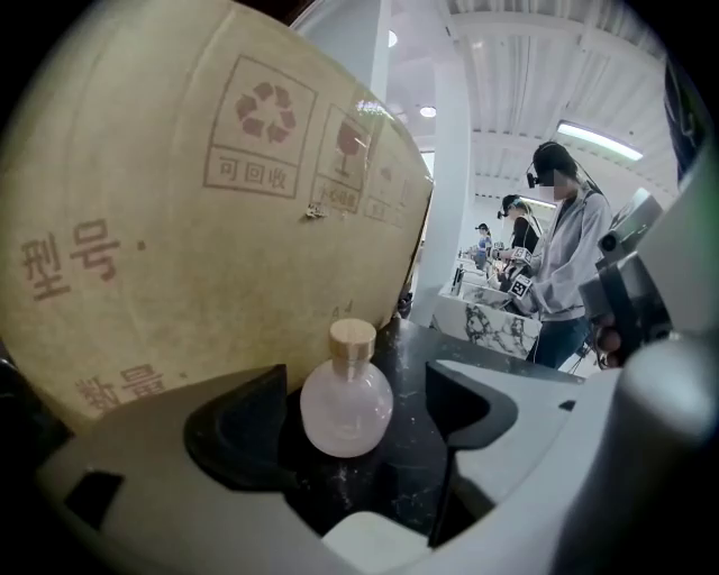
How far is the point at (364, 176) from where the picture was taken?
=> Roughly 136 mm
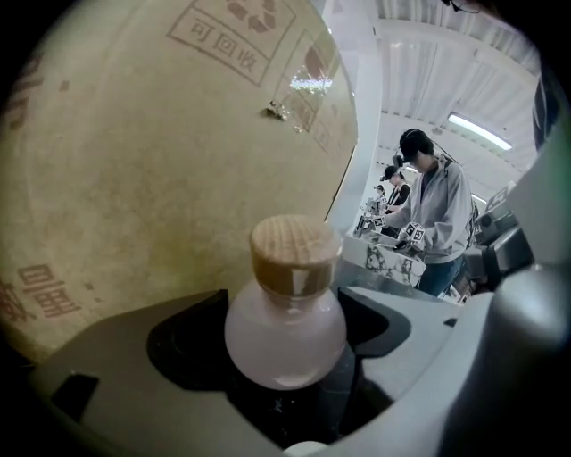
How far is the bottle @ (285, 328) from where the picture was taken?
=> Roughly 63 mm
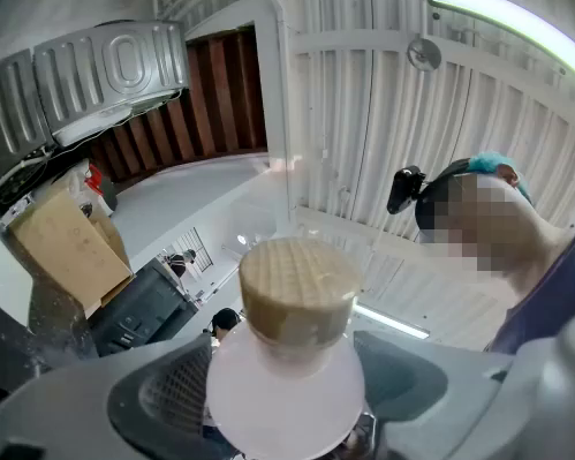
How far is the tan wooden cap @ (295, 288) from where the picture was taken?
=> Roughly 47 mm
